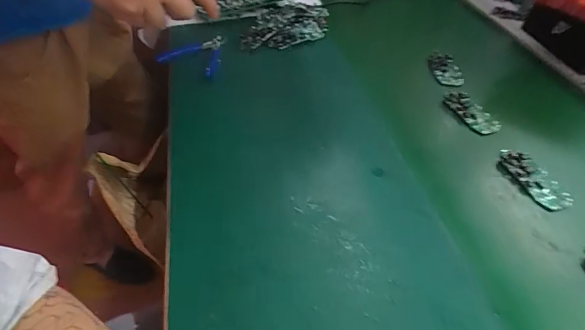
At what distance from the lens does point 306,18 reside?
2.189ft

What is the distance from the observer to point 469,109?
518 mm

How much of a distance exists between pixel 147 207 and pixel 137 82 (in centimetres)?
30.4

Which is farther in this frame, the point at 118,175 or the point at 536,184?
the point at 118,175

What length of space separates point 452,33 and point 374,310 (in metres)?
0.734

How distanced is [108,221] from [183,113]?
0.524 metres

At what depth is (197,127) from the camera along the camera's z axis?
79.1 centimetres

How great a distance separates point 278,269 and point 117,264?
0.929 metres

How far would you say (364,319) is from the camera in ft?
1.015

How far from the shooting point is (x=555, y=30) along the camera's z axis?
64.8cm

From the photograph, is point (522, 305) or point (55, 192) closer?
point (522, 305)

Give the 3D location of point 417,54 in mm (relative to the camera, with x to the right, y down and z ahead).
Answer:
(300, -265, 804)

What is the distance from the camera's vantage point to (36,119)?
54.5cm

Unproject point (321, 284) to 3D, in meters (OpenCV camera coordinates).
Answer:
(0.029, 0.116, 0.325)

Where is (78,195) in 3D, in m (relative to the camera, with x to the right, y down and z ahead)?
(-0.482, 0.069, 0.753)

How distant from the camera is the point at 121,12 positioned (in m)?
0.358

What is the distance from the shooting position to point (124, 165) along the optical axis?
68.4 cm

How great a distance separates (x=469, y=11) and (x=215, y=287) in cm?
82.1

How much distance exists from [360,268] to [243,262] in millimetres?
118

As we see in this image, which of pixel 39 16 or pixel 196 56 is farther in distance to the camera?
pixel 196 56

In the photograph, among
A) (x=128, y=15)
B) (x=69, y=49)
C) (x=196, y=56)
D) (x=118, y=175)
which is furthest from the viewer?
(x=118, y=175)

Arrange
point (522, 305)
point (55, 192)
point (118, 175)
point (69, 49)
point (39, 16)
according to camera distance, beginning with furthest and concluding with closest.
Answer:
1. point (55, 192)
2. point (118, 175)
3. point (69, 49)
4. point (39, 16)
5. point (522, 305)

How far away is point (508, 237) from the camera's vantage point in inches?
14.78
